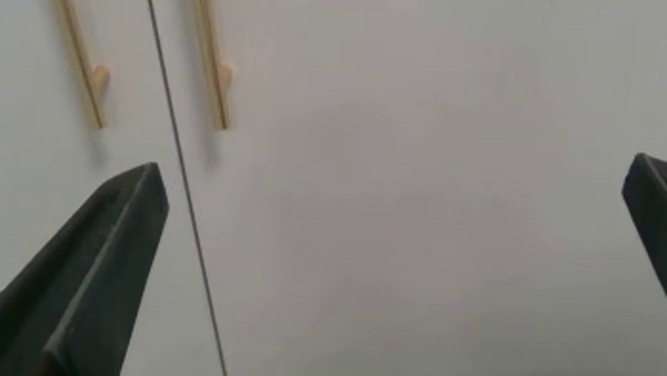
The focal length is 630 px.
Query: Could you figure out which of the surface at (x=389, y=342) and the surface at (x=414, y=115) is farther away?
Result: surface at (x=389, y=342)
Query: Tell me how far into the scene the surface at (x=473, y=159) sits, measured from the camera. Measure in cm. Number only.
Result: 41.7
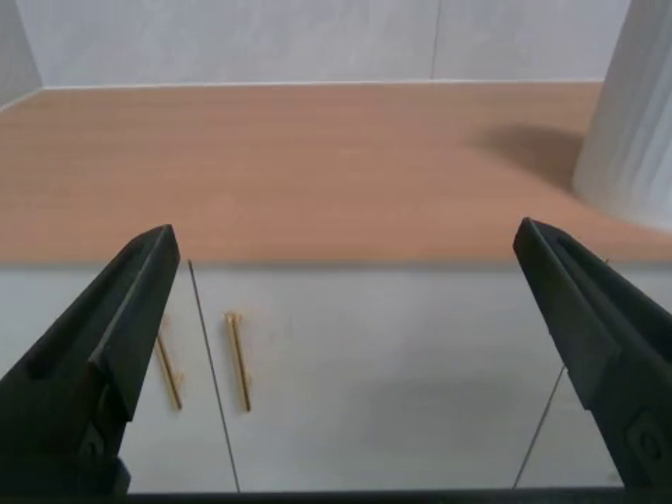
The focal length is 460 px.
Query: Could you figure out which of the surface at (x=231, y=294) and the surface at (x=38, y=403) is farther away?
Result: surface at (x=231, y=294)
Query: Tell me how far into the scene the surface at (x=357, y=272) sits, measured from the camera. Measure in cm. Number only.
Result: 41.9
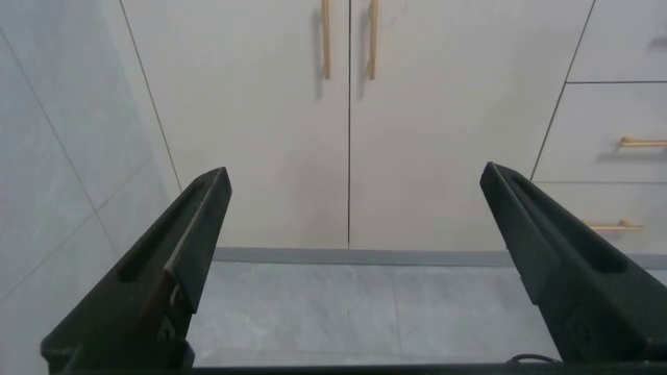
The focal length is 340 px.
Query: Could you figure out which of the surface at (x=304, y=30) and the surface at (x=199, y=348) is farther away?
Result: surface at (x=199, y=348)
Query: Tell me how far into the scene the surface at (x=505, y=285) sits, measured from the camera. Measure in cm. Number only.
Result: 92.9
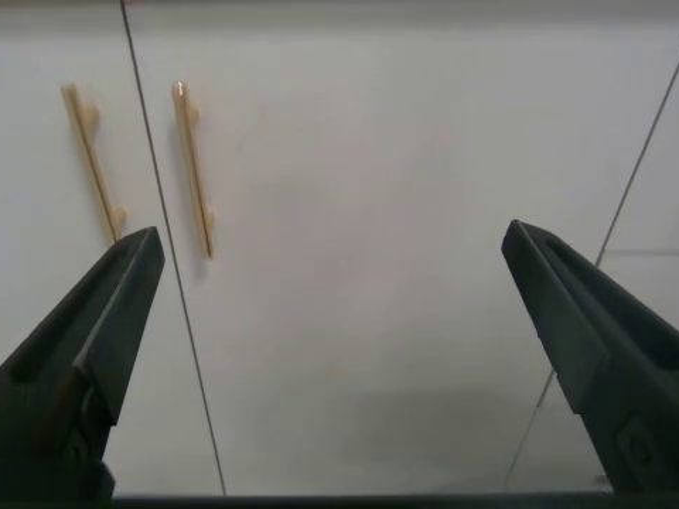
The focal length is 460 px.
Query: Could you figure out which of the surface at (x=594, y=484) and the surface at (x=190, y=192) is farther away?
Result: surface at (x=594, y=484)
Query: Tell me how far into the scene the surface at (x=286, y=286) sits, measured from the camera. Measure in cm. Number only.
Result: 44.4
